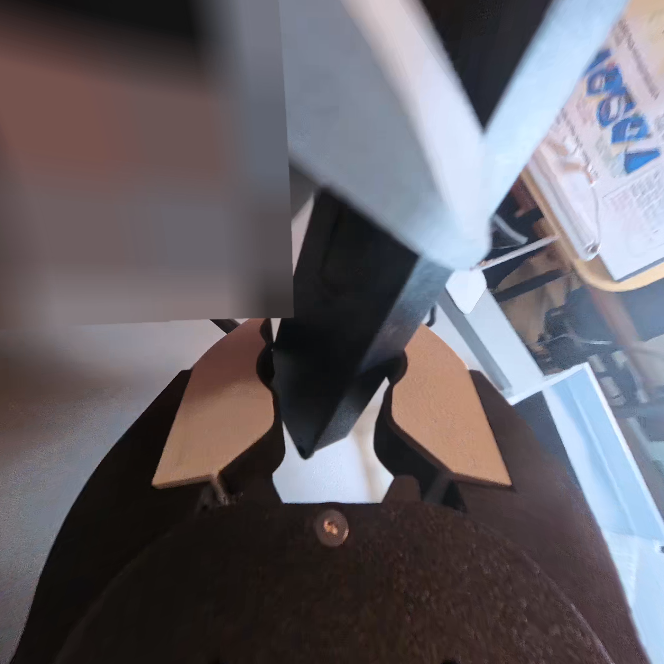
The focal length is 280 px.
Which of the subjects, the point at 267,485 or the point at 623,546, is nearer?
the point at 267,485

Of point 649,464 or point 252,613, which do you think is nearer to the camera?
point 252,613

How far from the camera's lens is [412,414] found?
7.6 cm

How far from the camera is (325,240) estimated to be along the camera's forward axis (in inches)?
2.92

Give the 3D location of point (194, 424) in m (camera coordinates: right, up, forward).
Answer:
(-0.036, -0.024, 0.073)

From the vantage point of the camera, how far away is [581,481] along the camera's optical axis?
0.370m

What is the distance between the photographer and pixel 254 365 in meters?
0.093

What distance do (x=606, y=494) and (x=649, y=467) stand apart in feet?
18.961

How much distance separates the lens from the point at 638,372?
1325 mm

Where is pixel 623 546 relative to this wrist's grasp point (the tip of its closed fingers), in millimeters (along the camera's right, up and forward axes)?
(335, -254, 176)

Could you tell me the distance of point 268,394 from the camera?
0.268ft

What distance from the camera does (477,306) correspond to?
18.73 inches

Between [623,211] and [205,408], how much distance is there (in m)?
0.469

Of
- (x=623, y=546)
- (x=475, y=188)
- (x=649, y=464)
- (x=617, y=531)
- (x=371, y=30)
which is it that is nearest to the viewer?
(x=371, y=30)

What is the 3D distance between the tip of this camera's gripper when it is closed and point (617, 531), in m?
0.477

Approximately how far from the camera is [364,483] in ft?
0.718

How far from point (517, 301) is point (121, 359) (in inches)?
134.84

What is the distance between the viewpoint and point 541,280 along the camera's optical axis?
1.689m

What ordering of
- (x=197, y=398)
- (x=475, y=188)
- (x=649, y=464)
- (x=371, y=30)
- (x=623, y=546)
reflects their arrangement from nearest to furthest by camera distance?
1. (x=371, y=30)
2. (x=475, y=188)
3. (x=197, y=398)
4. (x=623, y=546)
5. (x=649, y=464)

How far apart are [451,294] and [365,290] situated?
396mm

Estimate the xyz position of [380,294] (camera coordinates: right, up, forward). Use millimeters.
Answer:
(12, 9, 67)

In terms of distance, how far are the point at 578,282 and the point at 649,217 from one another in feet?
4.555

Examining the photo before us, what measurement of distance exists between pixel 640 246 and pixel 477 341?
206 mm

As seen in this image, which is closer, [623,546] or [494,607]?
[494,607]

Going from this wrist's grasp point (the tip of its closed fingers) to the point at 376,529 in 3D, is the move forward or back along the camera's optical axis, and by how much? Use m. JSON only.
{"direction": "back", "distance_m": 0.095}

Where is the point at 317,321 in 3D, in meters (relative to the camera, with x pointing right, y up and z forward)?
(-0.004, 0.003, 0.084)

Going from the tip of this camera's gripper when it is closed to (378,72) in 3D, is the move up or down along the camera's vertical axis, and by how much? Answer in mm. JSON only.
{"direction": "up", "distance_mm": 16}
